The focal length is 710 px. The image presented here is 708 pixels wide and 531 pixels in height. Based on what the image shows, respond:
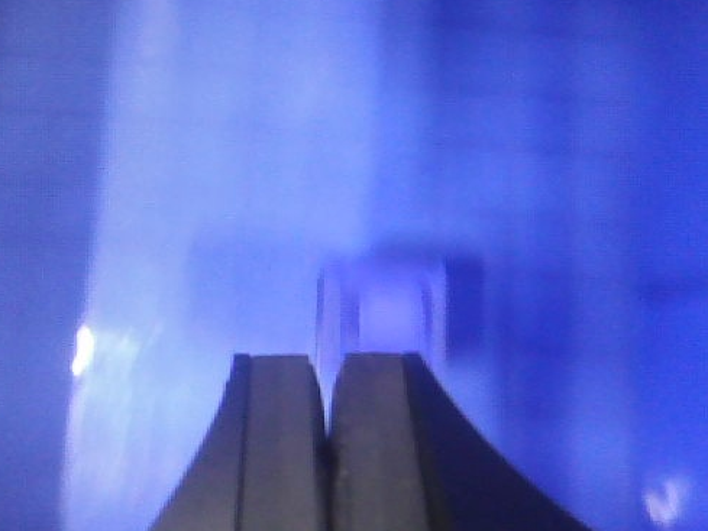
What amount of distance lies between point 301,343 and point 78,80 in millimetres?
166

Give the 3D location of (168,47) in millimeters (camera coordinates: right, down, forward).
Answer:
(-91, -108, 340)

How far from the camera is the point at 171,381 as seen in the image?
306mm

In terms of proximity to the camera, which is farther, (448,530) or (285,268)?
(285,268)

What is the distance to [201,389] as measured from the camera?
305mm

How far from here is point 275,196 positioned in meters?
0.33

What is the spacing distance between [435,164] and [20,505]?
8.97 inches

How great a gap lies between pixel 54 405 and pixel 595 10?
1.043 feet

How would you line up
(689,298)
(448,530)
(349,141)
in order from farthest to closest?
(349,141), (689,298), (448,530)

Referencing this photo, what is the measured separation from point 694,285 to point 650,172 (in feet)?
0.21

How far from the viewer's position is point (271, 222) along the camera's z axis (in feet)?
1.06

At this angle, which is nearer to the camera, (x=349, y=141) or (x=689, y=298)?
(x=689, y=298)

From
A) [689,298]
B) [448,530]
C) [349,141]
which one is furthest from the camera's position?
[349,141]

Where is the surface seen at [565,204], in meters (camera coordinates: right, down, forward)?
(0.098, -0.029, 0.333)

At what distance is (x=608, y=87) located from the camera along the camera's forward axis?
352 mm

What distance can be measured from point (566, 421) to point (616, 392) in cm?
2.5

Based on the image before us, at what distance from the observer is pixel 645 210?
0.34m

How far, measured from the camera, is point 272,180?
0.33 metres

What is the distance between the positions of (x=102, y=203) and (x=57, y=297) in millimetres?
46

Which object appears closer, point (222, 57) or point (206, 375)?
point (206, 375)

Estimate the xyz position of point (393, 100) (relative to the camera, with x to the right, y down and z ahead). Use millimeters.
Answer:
(19, -80, 339)

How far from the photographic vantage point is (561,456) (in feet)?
1.02

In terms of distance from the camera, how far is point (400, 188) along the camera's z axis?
1.057 feet
